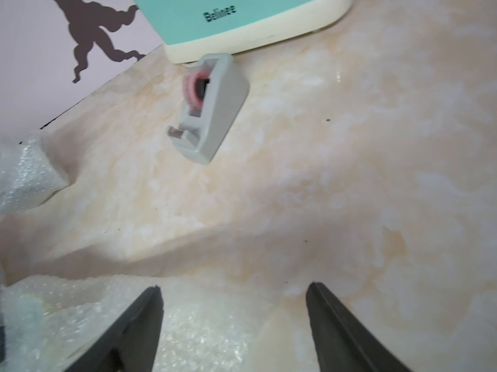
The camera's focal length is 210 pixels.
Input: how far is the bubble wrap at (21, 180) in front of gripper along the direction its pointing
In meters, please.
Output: 0.224 meters.
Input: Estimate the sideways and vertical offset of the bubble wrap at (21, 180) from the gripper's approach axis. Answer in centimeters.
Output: Left by 33.4 centimeters and down by 5.7 centimeters.
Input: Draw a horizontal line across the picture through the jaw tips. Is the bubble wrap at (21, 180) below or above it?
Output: Above.
